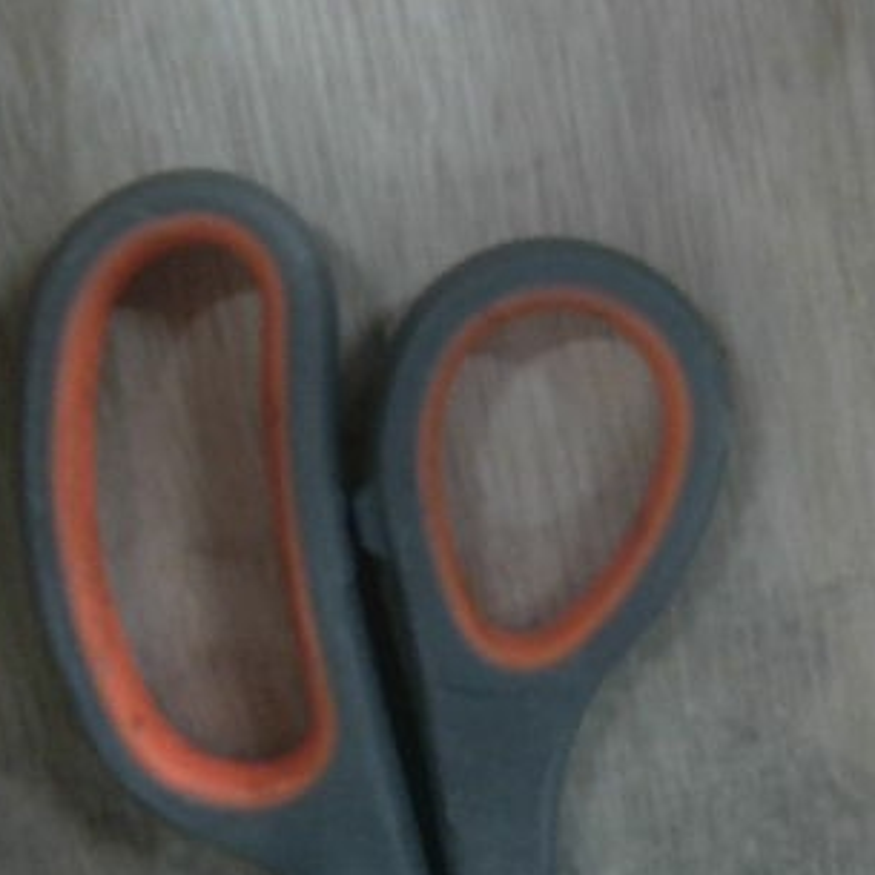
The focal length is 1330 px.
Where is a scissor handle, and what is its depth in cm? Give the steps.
Position in the image: (319, 810)
Endpoints: (55, 653), (357, 601)
Size in the image = √((357 - 55)² + (653 - 601)²) = 306 px
True size ≈ 3.4 cm
Distance from the camera = focal length · true size / size in the image = 1330 · 3.4 / 306 = 14.8 cm
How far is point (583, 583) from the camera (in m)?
0.163
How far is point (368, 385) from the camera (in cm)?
15.6
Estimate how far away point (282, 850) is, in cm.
15.5
